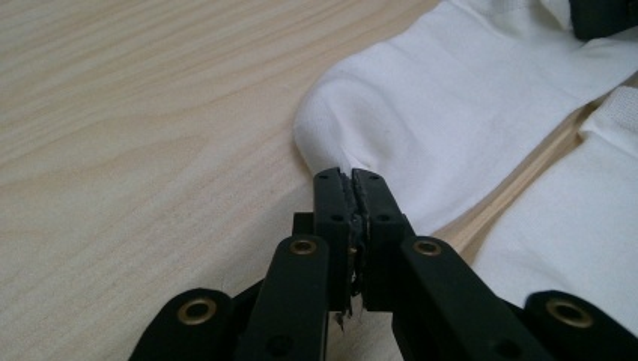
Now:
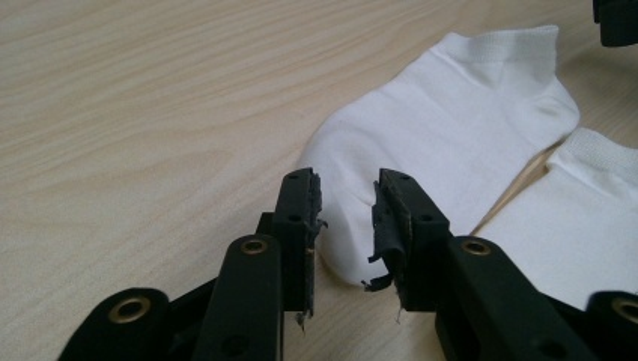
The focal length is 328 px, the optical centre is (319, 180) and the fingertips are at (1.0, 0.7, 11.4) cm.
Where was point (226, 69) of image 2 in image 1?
[200, 42]
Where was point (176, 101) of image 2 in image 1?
[142, 82]
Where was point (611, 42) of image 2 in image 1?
out of view
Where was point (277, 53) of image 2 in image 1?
[259, 20]
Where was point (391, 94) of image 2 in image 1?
[401, 46]
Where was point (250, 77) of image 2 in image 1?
[228, 49]
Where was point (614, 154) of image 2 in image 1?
out of view
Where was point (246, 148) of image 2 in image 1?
[223, 131]
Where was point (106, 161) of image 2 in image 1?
[60, 156]
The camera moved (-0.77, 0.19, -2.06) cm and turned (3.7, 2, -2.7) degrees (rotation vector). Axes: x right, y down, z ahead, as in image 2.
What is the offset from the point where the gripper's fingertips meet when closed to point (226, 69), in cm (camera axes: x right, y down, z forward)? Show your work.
In image 1: (200, 42)
Lens distortion: small
Without the rotation = (200, 42) rotated by (-3.7, -2, 2.7) degrees = (196, 59)
Parallax in x = 196 - 226 = -30 px
Pixels from centre = 196 - 319 = -123 px
Depth = (focal length * move right - pixels from centre * move ahead) / parallax = (328 * (-0.77) - (-123) * (-2.06)) / (-30) = (-252.56 - 253.38) / (-30) = -505.94 / (-30) = 16.9 cm
Right of the camera = (x - centre x) * depth / focal length = (226 - 319) * 16.9 / 328 = -4.8 cm
Down from the camera = (y - centre y) * depth / focal length = (69 - 180) * 16.9 / 328 = -5.7 cm
Offset = (right, down, depth) - fingertips = (-4.8, -5.7, 16.9) - (1.0, 0.7, 11.4) = (-5.8, -6.4, 5.5) cm
Between the fingers? no
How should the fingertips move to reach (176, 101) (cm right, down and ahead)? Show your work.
In image 1: (142, 82)
Lens distortion: small
Without the rotation = (142, 82) rotated by (-3.7, -2, 2.7) degrees = (135, 95)
Parallax in x = 135 - 176 = -41 px
Pixels from centre = 135 - 319 = -184 px
Depth = (focal length * move right - pixels from centre * move ahead) / parallax = (328 * (-0.77) - (-184) * (-2.06)) / (-41) = (-252.56 - 379.04) / (-41) = -631.6 / (-41) = 15.4 cm
Right of the camera = (x - centre x) * depth / focal length = (176 - 319) * 15.4 / 328 = -6.7 cm
Down from the camera = (y - centre y) * depth / focal length = (101 - 180) * 15.4 / 328 = -3.7 cm
Offset = (right, down, depth) - fingertips = (-6.7, -3.7, 15.4) - (1.0, 0.7, 11.4) = (-7.7, -4.4, 4.0) cm
Between the fingers? no
